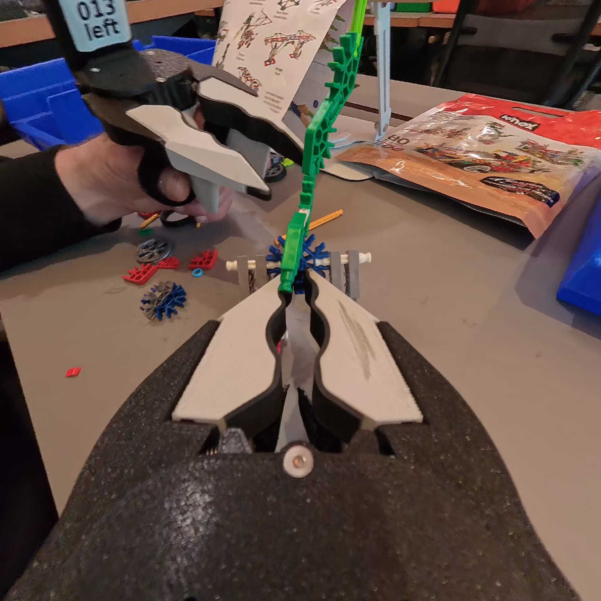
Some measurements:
How far off is the white axle seen at (366, 258) from whoever took this picture?
0.151 m
How far does the camera sit from the toy bag seen at (471, 152)?
0.335 m
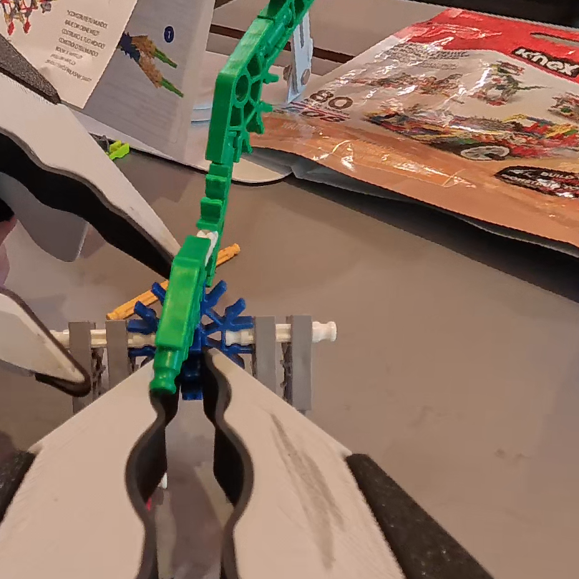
How far off is pixel (517, 143) from whoever took this picture?
0.391 m
How far does the camera sit from pixel (573, 72)?
0.493 m
